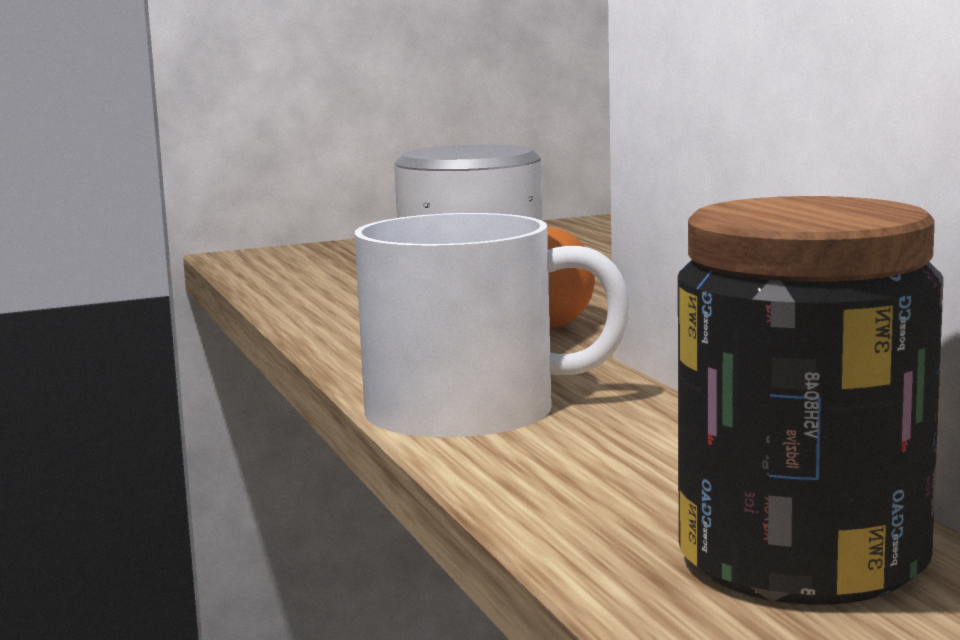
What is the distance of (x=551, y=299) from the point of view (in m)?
0.781

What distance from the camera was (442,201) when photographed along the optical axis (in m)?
0.691

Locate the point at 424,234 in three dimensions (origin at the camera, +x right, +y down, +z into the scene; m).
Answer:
(-0.027, -0.041, 0.684)

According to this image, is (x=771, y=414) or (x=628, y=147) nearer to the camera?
(x=771, y=414)

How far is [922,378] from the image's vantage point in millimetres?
432

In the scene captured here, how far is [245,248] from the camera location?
1103mm

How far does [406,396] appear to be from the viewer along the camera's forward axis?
0.623m

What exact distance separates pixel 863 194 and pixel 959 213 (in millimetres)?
53

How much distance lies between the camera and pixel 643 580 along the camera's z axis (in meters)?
0.466

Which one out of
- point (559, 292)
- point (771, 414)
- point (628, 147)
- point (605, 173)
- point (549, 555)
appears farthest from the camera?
point (605, 173)

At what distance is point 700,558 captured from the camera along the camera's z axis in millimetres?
458

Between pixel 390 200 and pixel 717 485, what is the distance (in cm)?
72.2

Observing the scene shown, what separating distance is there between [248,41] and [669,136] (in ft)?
1.654

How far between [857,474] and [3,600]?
91.05 inches

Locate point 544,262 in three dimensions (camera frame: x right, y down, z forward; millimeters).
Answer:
(29, -26, 635)

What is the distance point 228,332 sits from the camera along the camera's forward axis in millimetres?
938

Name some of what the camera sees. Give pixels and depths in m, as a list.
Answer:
- mug (468,321): 0.611 m

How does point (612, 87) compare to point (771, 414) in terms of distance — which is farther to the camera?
point (612, 87)
